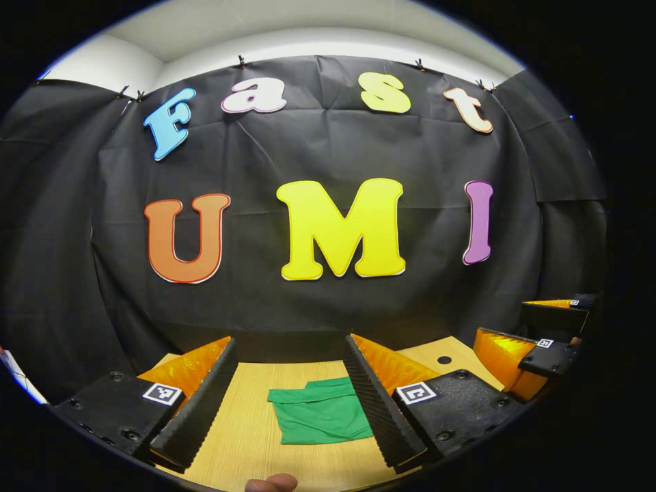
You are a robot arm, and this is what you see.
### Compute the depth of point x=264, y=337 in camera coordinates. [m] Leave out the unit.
0.494

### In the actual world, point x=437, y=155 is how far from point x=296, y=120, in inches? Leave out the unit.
15.4

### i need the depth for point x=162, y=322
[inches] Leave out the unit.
17.9

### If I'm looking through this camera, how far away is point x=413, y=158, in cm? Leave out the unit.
49.8

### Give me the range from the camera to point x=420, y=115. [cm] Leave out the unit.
49.0

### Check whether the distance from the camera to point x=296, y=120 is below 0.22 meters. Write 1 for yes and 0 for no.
0

